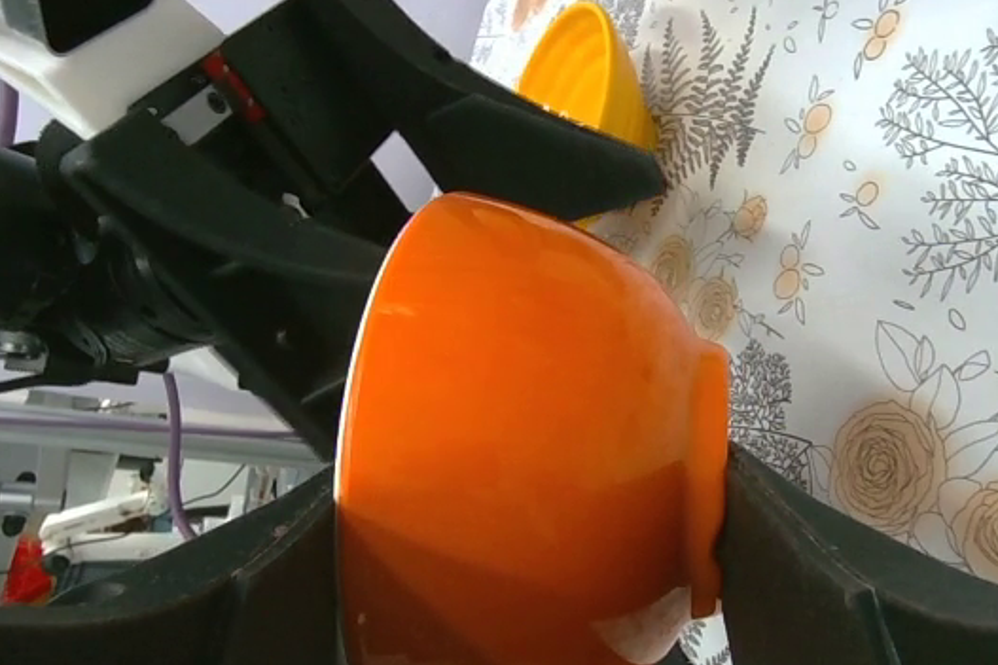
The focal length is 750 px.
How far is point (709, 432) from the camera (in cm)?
12.9
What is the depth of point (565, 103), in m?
0.401
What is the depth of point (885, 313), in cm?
22.6
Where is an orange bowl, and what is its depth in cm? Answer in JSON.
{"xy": [529, 484], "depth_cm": 11.1}
